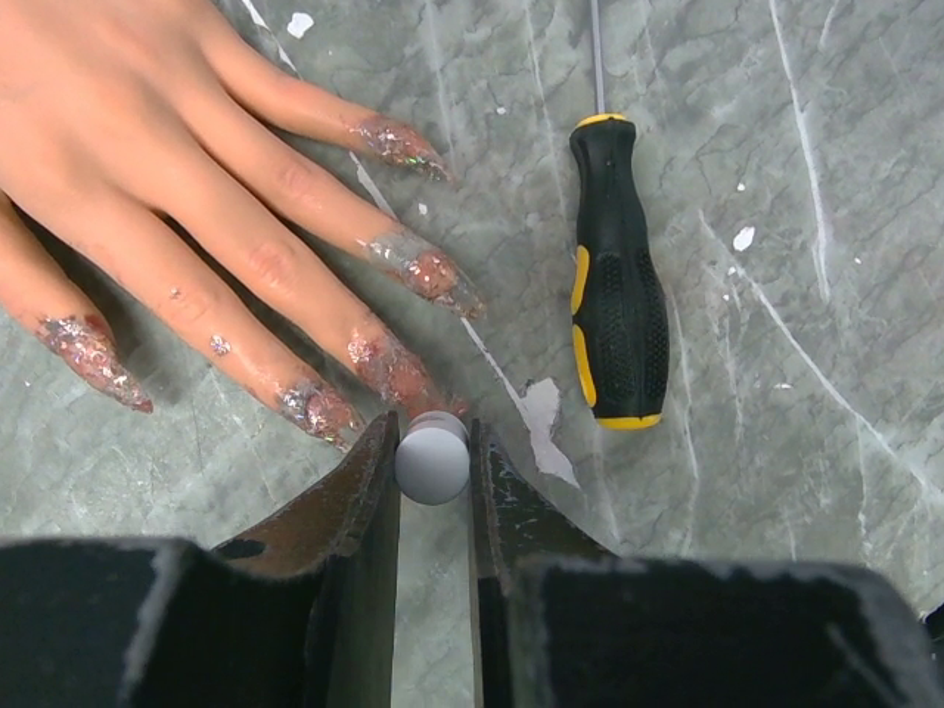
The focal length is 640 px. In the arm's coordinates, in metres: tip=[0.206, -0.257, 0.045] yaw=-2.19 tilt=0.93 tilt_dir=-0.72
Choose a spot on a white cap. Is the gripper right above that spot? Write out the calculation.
White cap: pixel (431, 456)
Going straight down, the gripper lands at: (441, 432)
Gap right in the image: about -0.004 m
Gap up in the image: about -0.003 m
Image right, in the arm's axes = (cos(yaw), sin(yaw)) = (cos(-2.19), sin(-2.19)) = (-0.580, -0.814)
Image up, in the arm's axes = (-sin(yaw), cos(yaw)) = (0.814, -0.580)
Move = gap right * image right + gap up * image up = -0.004 * (-0.580, -0.814) + (-0.003) * (0.814, -0.580) = (0.000, 0.005) m
Target = tip + move = (0.206, -0.257) + (0.000, 0.005) = (0.206, -0.252) m
Length of the move = sqrt(0.000^2 + 0.005^2) = 0.005 m
Lined up (within 0.02 m)? 0.005 < 0.02, so yes
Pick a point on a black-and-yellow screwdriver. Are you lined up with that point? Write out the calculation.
Black-and-yellow screwdriver: pixel (618, 295)
Going straight down, the gripper lands at: (441, 432)
Gap right in the image: about 0.047 m
Gap up in the image: about 0.034 m
Image right, in the arm's axes = (cos(yaw), sin(yaw)) = (cos(-2.19), sin(-2.19)) = (-0.580, -0.814)
Image up, in the arm's axes = (-sin(yaw), cos(yaw)) = (0.814, -0.580)
Move = gap right * image right + gap up * image up = 0.047 * (-0.580, -0.814) + 0.034 * (0.814, -0.580) = (0.000, -0.058) m
Target = tip + move = (0.206, -0.257) + (0.000, -0.058) = (0.206, -0.315) m
Length of the move = sqrt(0.000^2 + (-0.058)^2) = 0.058 m
Lined up (within 0.02 m)? 0.058 >= 0.02, so no
